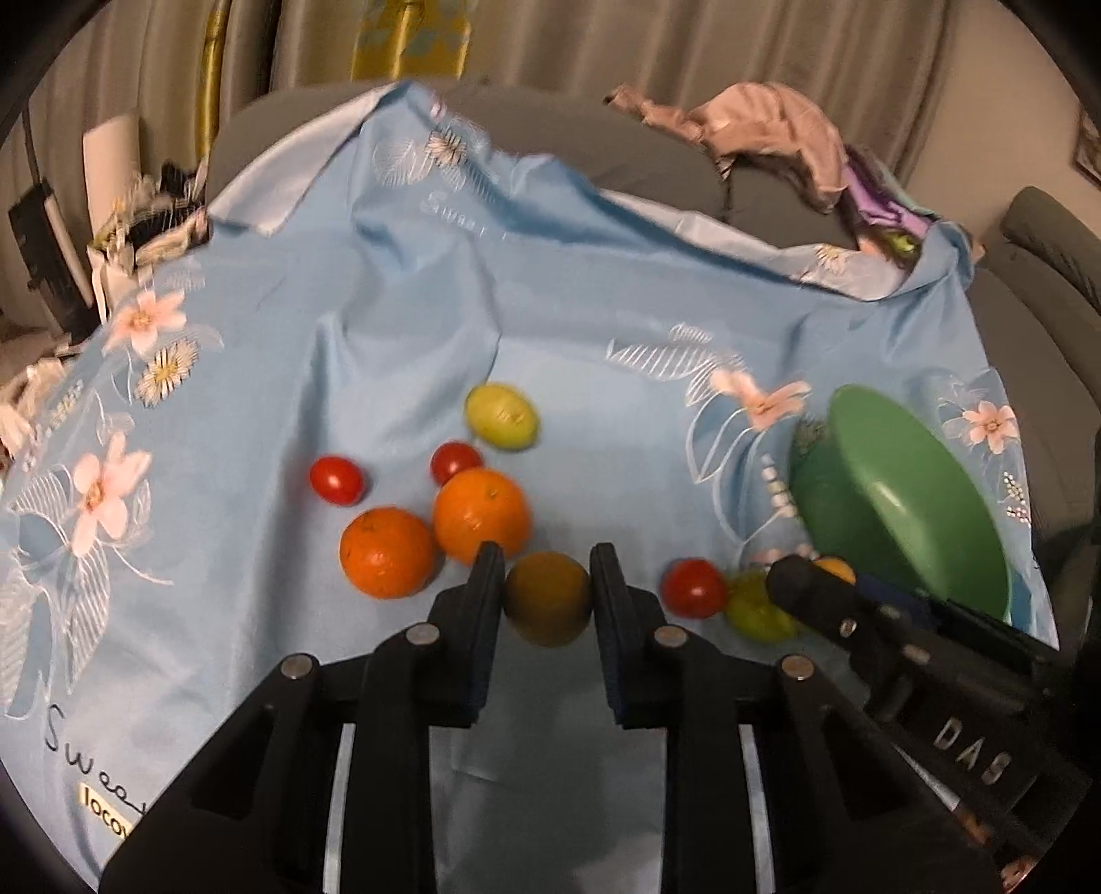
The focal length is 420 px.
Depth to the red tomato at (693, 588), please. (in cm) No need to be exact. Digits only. 18
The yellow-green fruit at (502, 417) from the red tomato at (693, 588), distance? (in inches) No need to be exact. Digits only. 5
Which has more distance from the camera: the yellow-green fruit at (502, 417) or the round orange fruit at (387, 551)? yellow-green fruit
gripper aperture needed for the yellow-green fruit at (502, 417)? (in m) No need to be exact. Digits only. 0.05
